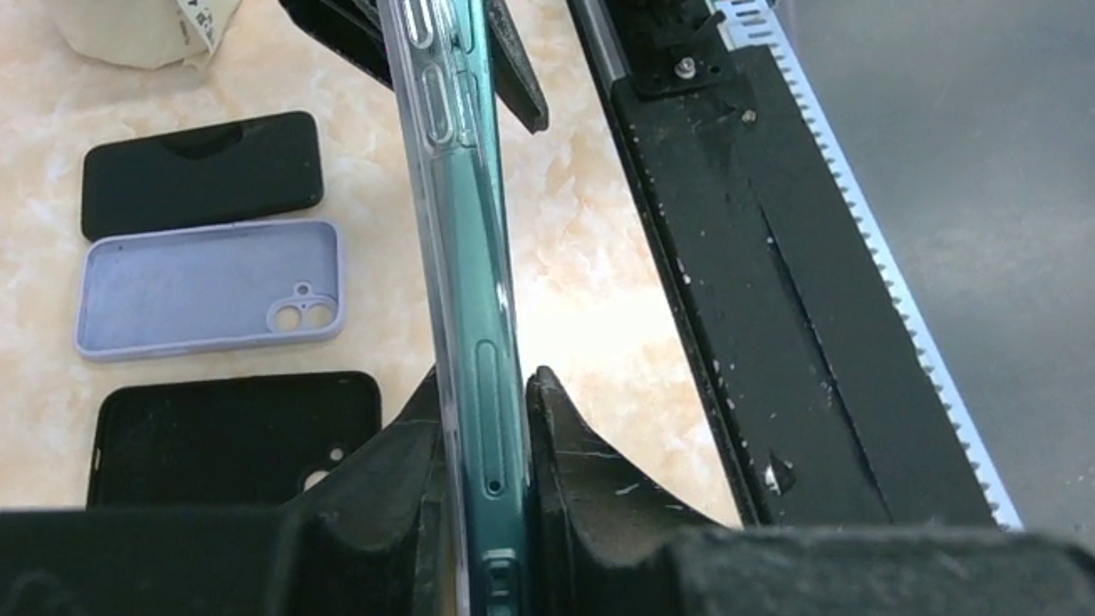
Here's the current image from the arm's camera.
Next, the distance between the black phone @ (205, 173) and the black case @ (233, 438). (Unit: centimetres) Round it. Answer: Looks like 17 cm.
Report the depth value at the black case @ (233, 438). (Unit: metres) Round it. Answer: Depth: 0.39 m.
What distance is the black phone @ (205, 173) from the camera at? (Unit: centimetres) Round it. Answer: Around 45 cm.
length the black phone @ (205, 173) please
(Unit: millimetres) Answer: It's about 147 mm long.
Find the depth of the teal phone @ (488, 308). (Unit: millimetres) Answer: Its depth is about 93 mm.
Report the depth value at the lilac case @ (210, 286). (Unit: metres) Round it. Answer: Roughly 0.42 m from the viewpoint.
